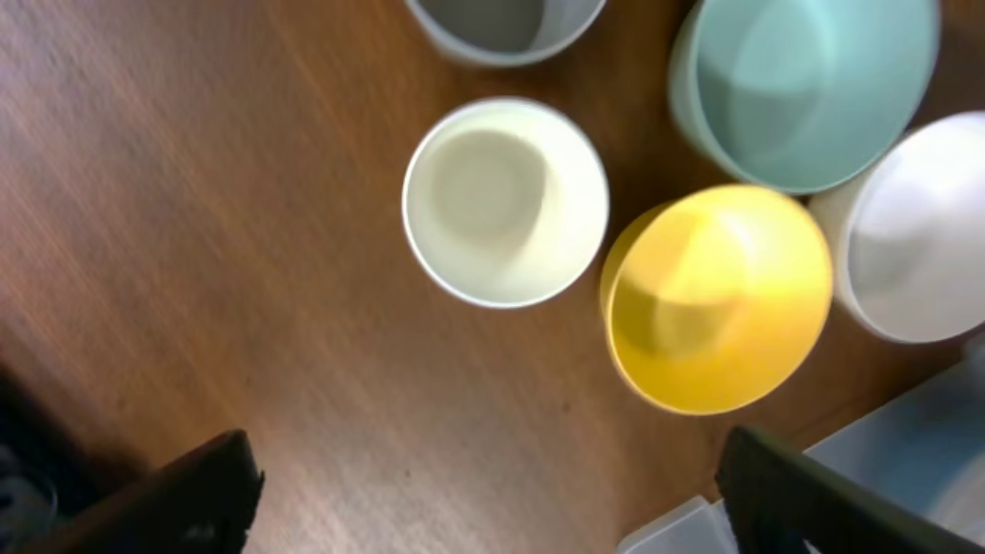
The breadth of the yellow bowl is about 117 mm.
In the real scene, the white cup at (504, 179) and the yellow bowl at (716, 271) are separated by 138 mm, point to point.
